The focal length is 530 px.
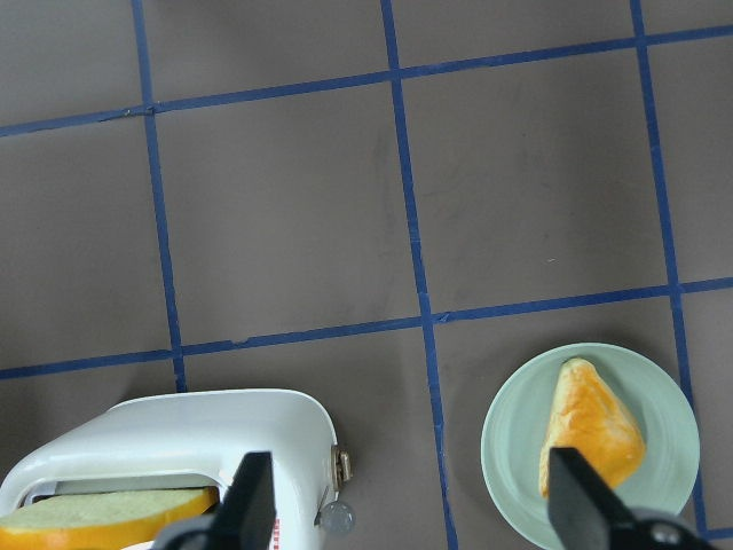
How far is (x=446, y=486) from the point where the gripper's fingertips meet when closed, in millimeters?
387

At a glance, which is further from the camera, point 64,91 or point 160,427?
point 64,91

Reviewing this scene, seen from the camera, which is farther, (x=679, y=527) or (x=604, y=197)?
(x=604, y=197)

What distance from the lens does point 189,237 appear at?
52.0 centimetres

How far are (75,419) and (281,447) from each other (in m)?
0.27

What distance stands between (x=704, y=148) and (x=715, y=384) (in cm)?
22.5

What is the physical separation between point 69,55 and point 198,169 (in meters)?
0.17

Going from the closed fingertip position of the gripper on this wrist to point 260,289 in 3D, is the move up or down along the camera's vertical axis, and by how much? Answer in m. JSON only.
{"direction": "up", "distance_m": 0.046}

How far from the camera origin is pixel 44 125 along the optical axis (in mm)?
522

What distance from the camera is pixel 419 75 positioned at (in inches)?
20.15

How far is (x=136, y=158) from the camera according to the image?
521mm

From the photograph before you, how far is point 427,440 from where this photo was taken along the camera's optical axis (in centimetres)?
51.4

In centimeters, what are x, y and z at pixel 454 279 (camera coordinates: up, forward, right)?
(-0.2, 51.2, 8.3)

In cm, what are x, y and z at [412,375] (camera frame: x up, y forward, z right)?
(-9.5, 51.4, 4.3)

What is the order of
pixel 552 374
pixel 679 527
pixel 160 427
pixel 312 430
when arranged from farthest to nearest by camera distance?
pixel 552 374 > pixel 312 430 > pixel 160 427 > pixel 679 527

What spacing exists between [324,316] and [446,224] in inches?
5.81

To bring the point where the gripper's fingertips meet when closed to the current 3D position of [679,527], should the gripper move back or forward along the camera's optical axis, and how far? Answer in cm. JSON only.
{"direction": "back", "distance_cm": 5.6}

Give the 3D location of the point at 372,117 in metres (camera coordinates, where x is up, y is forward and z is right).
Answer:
(0.154, 0.514, 0.005)

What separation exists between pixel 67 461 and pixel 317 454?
176mm

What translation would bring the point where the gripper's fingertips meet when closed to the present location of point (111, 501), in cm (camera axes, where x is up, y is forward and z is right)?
(-8.5, 17.7, -17.5)

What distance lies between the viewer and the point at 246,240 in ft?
1.70

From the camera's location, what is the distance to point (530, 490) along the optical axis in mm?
506

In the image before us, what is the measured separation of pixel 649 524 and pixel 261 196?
1.505 feet

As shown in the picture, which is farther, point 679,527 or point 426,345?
point 426,345

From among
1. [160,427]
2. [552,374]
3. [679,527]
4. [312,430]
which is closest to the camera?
[679,527]

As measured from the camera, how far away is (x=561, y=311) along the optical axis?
510 millimetres

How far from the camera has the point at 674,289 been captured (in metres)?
0.51
